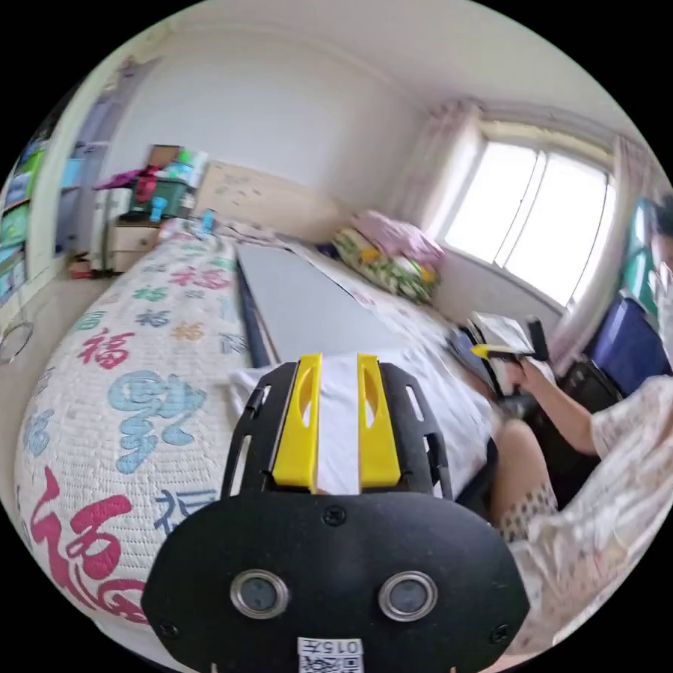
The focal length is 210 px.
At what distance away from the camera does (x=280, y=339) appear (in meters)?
0.611

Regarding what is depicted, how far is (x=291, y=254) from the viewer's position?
1850 mm

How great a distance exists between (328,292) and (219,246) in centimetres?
100.6

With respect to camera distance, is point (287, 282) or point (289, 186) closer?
point (287, 282)

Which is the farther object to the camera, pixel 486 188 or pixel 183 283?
pixel 486 188

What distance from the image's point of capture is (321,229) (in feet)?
9.497

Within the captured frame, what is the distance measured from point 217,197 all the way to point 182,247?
1.444 metres

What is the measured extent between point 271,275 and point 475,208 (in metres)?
2.885

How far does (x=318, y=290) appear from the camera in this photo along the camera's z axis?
3.749ft

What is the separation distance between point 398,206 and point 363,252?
50.78 inches

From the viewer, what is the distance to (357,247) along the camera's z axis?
7.751 feet

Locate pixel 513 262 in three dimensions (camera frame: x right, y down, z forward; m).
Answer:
(2.021, -0.894, 1.828)

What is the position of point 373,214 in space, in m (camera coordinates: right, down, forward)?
(0.454, -1.526, 2.363)

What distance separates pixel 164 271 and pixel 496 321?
5.964ft

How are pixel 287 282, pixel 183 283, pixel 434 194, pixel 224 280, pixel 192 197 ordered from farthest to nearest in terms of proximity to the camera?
pixel 434 194 > pixel 192 197 > pixel 287 282 > pixel 224 280 > pixel 183 283

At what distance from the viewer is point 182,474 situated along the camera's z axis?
22.9 cm

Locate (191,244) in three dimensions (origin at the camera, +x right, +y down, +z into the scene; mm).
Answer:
(-1087, -703, 1280)

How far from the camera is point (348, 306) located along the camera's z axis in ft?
3.504

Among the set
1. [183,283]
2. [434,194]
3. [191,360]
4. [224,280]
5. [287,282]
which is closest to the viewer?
[191,360]

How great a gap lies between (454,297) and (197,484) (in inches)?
101.84

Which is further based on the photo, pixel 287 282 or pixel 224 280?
pixel 287 282

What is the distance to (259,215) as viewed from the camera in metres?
2.405

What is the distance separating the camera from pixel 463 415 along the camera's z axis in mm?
607
